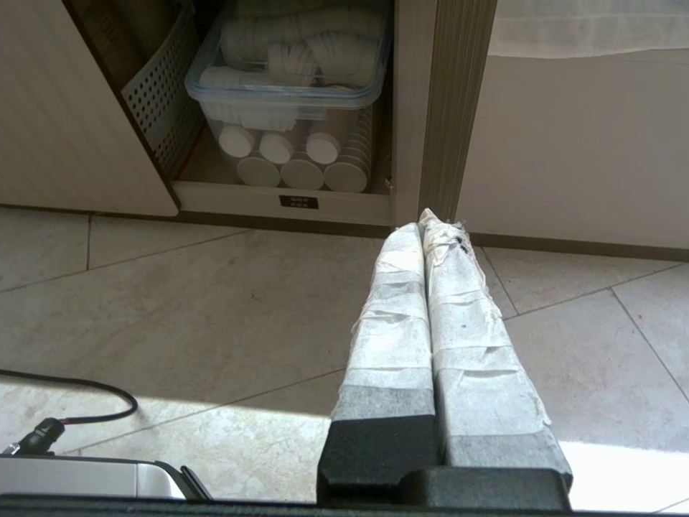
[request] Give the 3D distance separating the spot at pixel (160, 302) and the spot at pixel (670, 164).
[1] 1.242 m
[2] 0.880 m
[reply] [2]
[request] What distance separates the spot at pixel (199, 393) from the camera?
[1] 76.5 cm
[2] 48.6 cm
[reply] [1]
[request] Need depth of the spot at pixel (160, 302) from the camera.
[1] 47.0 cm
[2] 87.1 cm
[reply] [2]
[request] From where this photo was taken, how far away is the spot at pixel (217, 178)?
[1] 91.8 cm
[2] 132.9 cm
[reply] [1]
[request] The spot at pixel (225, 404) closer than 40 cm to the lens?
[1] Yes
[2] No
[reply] [2]
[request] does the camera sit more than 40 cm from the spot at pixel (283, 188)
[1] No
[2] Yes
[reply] [2]
